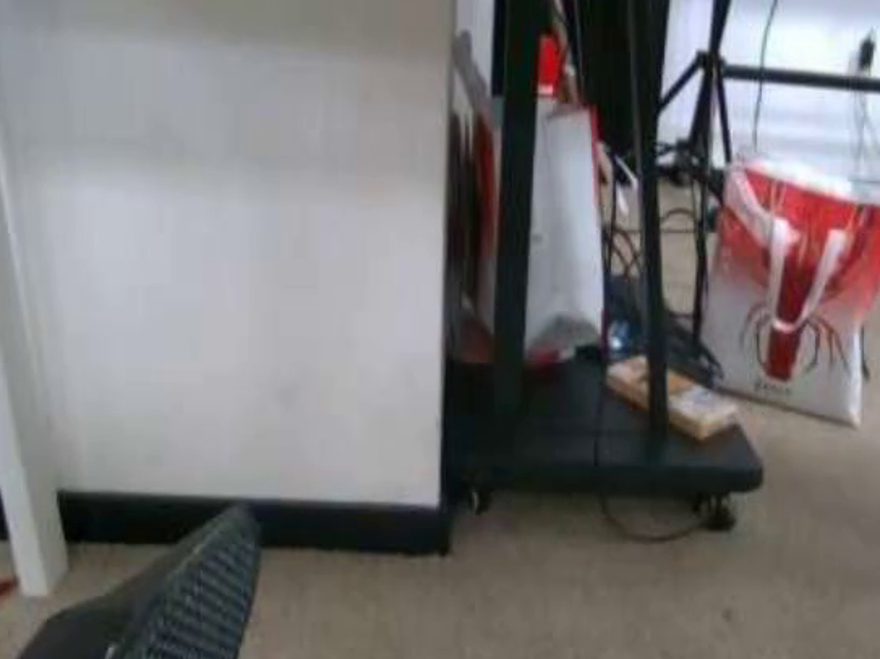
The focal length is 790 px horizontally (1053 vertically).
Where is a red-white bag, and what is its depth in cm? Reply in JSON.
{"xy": [807, 243], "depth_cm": 126.3}
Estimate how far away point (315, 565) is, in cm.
91.3
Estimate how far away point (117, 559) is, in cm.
89.6
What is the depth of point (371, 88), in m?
0.779
